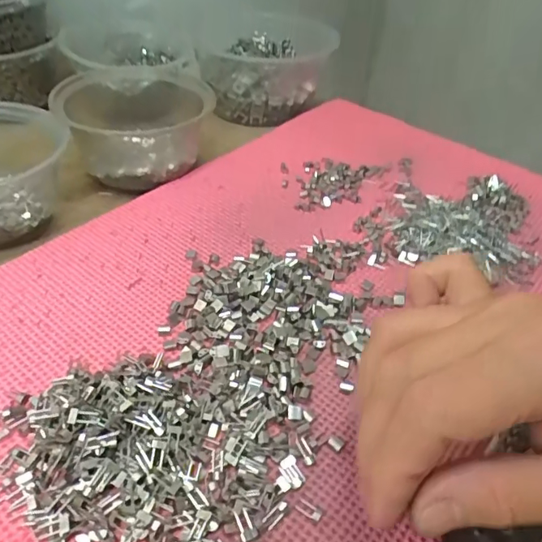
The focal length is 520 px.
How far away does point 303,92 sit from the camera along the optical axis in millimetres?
501

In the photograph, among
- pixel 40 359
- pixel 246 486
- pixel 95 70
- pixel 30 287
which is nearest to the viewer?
pixel 246 486

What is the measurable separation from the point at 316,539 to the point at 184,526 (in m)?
0.051

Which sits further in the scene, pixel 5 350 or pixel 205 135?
pixel 205 135

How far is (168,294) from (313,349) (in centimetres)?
9.0

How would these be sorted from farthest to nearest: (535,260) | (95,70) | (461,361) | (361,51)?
(361,51) → (95,70) → (535,260) → (461,361)

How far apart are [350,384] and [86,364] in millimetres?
132

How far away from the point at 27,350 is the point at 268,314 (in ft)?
0.410

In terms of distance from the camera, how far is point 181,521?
202 millimetres

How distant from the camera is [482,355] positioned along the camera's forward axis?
0.159 metres

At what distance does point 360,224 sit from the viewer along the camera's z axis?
1.180 feet

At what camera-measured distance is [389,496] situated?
0.159 m

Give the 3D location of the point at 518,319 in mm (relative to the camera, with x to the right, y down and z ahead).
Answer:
(76, 15, 161)

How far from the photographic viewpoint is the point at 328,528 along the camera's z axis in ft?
0.681

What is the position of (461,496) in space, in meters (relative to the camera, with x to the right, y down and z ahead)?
(0.058, 0.068, 0.159)

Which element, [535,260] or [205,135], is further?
[205,135]

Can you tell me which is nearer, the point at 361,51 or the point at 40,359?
the point at 40,359

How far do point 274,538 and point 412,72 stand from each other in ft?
1.976

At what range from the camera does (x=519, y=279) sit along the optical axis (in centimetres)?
33.1

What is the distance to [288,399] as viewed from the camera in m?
0.248

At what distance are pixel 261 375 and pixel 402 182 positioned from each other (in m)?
0.218

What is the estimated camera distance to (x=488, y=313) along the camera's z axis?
170mm

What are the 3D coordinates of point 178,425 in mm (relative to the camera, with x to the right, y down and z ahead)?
(-40, 67, 228)
